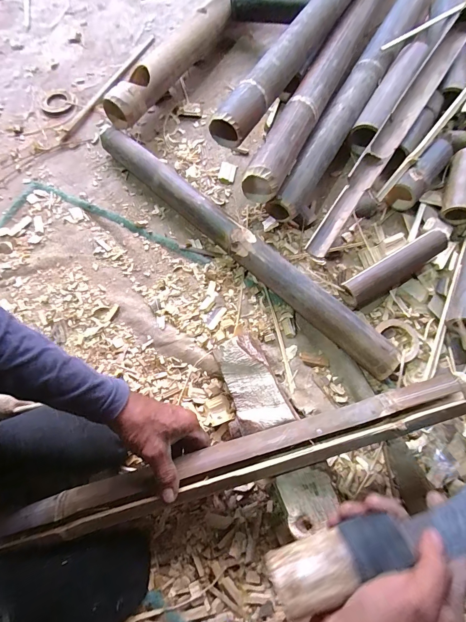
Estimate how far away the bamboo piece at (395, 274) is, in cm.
56.2
